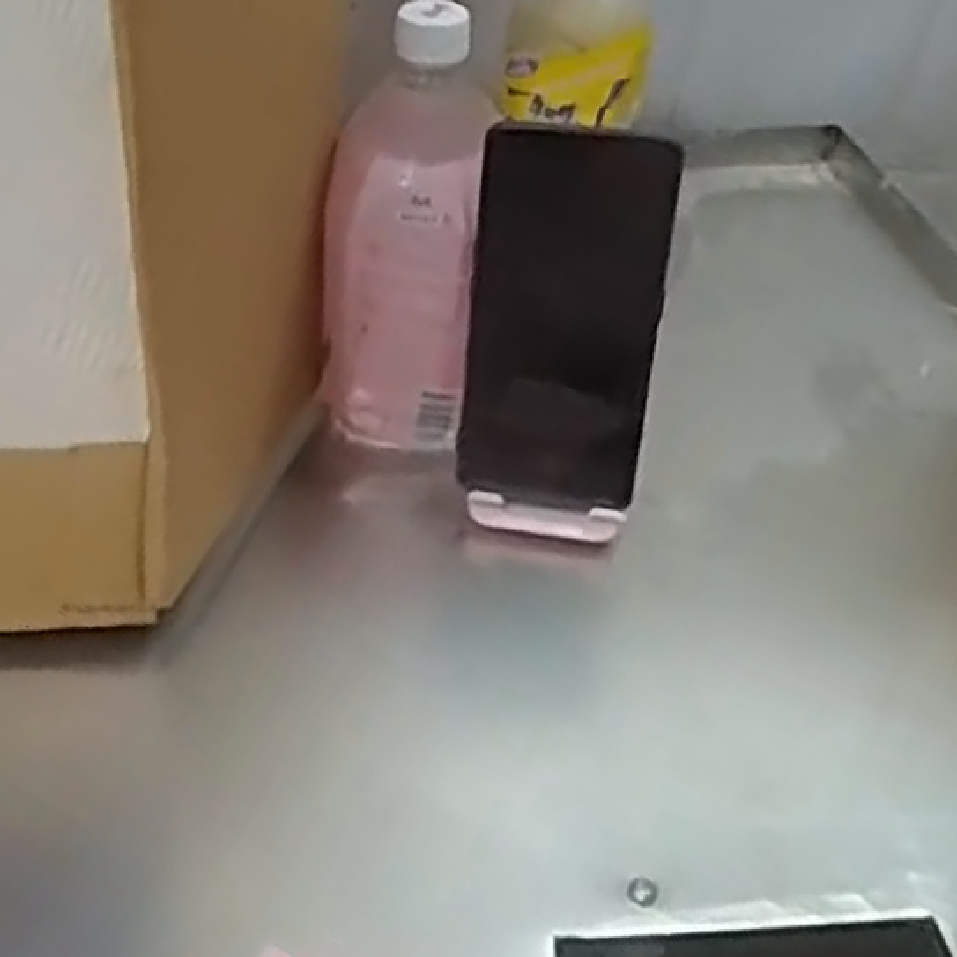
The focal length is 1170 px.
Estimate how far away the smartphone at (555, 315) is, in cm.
48.4
